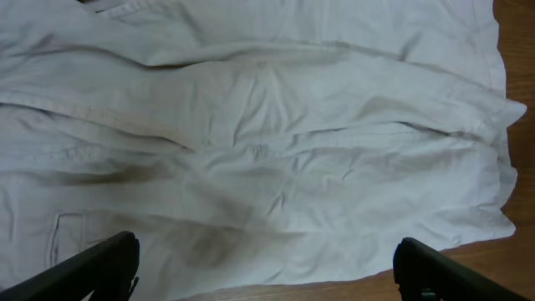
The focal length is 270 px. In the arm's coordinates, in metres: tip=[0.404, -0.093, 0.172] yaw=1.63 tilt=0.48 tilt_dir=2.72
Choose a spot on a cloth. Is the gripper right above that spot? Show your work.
Cloth: at (272, 133)
Spot straight below the gripper: (225, 180)
Gap right in the picture ≈ 0.047 m
Gap up in the picture ≈ 0.047 m
Picture right, in the arm's axes = (cos(yaw), sin(yaw)) = (cos(1.63), sin(1.63)) = (-0.059, 0.998)
Picture up, in the arm's axes = (-sin(yaw), cos(yaw)) = (-0.998, -0.059)
Move = gap right × picture right + gap up × picture up = 0.047 × (-0.059, 0.998) + 0.047 × (-0.998, -0.059) = (-0.050, 0.044) m
Goal = tip + move = (0.404, -0.093) + (-0.050, 0.044) = (0.354, -0.049) m
Length of the move = √((-0.050)² + 0.044²) = 0.067 m
Lined up (within 0.02 m)? 0.067 ≥ 0.02, so no
